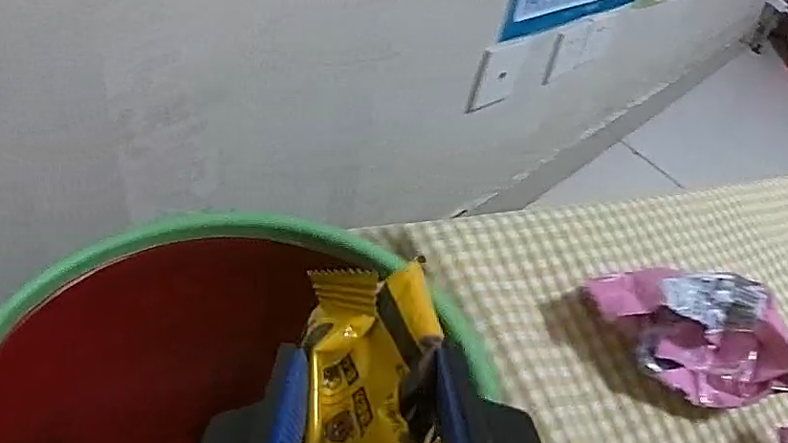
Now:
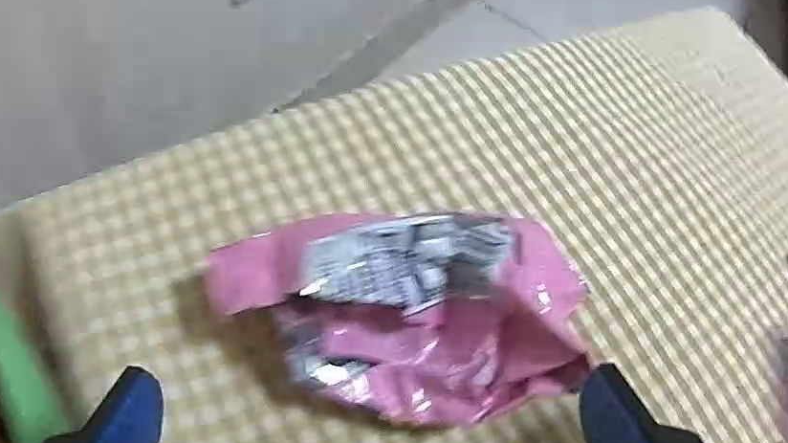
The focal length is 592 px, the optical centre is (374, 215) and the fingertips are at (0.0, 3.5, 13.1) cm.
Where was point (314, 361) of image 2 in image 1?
[648, 358]
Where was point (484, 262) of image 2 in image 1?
[751, 307]
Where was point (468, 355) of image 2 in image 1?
[736, 364]
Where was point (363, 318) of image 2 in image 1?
[679, 335]
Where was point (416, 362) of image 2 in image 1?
[704, 367]
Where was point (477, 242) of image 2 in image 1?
[746, 295]
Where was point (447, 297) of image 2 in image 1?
[724, 329]
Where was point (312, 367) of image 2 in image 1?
[648, 362]
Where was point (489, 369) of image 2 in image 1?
[749, 373]
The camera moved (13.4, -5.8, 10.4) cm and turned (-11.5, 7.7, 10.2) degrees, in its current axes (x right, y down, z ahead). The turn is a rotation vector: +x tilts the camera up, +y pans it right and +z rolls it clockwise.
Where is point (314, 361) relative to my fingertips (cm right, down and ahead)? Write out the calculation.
Match in image 1: (648, 358)
Lens distortion: too large to triangulate
Estimated depth: about 20.3 cm
Right of the camera = (x - centre x) * depth / focal length = (314 - 374) * 20.3 / 592 = -2.1 cm
Down from the camera = (y - centre y) * depth / focal length = (361 - 215) * 20.3 / 592 = 5.0 cm
From the fingertips = (right, down, depth) - fingertips = (-2.1, 5.0, 20.3) - (0.0, 3.5, 13.1) = (-2.1, 1.5, 7.2) cm
Would closing now pinch that exact spot? no
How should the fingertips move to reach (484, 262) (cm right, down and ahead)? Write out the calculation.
Match in image 1: (751, 307)
Lens distortion: too large to triangulate
Estimated depth: about 20.0 cm
Right of the camera = (x - centre x) * depth / focal length = (484 - 374) * 20.0 / 592 = 3.7 cm
Down from the camera = (y - centre y) * depth / focal length = (262 - 215) * 20.0 / 592 = 1.6 cm
From the fingertips = (right, down, depth) - fingertips = (3.7, 1.6, 20.0) - (0.0, 3.5, 13.1) = (3.7, -1.9, 6.9) cm
Would closing now pinch that exact spot? no
